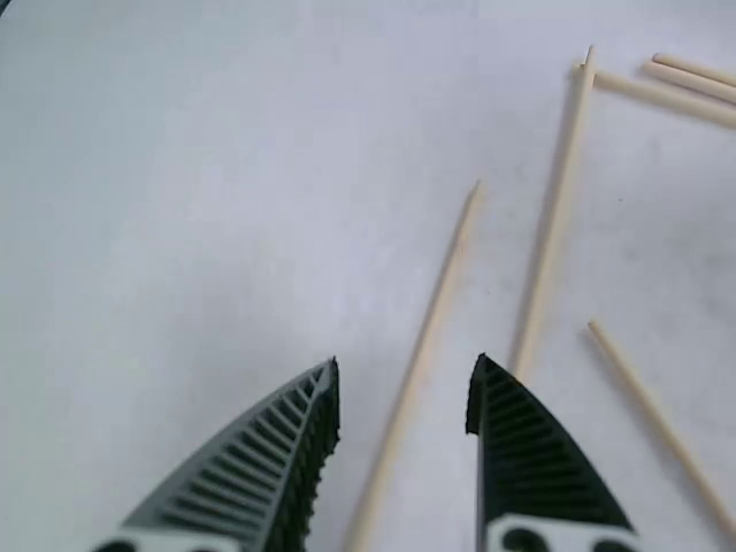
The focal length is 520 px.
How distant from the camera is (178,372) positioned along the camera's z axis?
22.5cm

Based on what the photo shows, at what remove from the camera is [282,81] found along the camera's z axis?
301 mm

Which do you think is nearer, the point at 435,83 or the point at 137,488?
the point at 137,488

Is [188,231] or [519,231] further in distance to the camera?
[188,231]

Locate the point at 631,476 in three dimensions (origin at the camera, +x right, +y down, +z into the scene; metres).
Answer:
(0.082, 0.062, 0.163)

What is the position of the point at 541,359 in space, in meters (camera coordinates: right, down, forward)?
(0.062, 0.030, 0.187)

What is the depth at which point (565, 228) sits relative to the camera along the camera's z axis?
209 mm

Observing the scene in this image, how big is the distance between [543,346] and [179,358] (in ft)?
0.498

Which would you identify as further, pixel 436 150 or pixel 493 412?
pixel 436 150

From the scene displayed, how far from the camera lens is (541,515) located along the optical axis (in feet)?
0.264

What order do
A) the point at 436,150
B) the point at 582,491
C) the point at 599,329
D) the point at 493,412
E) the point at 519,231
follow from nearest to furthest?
the point at 582,491 < the point at 493,412 < the point at 599,329 < the point at 519,231 < the point at 436,150

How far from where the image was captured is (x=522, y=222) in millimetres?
215

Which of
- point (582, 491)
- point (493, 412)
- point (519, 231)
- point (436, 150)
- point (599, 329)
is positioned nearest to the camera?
point (582, 491)

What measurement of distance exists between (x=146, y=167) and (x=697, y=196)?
0.272m

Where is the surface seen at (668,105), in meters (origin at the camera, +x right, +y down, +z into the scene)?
(0.128, -0.074, 0.223)

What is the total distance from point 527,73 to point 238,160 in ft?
0.503

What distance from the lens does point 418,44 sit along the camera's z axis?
28.4cm

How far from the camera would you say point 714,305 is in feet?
0.591

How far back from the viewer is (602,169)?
0.713 feet

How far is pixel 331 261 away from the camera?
0.231 m

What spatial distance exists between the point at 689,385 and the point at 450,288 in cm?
8.8

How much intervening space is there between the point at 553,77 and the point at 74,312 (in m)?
0.259

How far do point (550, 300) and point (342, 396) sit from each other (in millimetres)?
87
